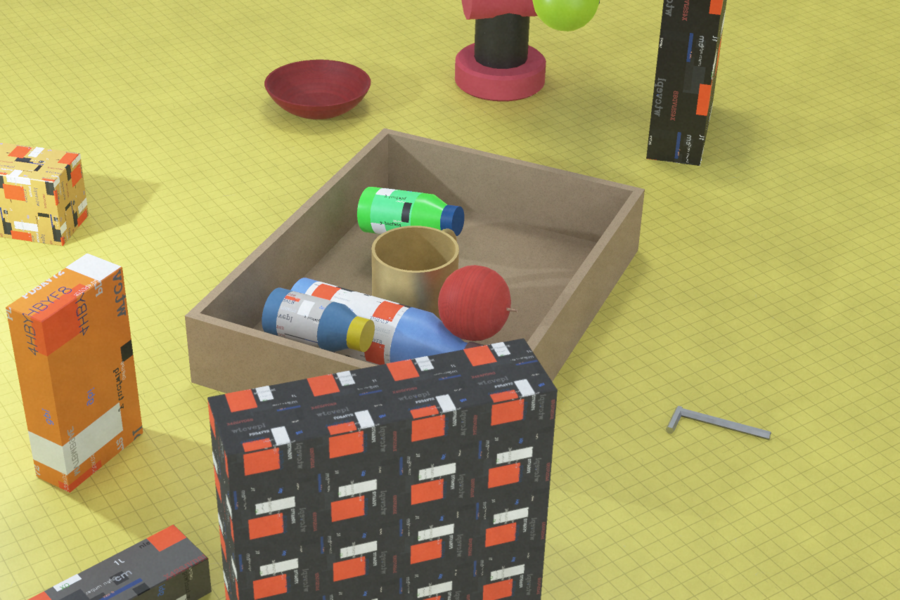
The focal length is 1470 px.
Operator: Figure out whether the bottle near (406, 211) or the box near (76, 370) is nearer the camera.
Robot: box
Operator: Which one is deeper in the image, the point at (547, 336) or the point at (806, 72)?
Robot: point at (806, 72)
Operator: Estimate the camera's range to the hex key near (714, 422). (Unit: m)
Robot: 1.32
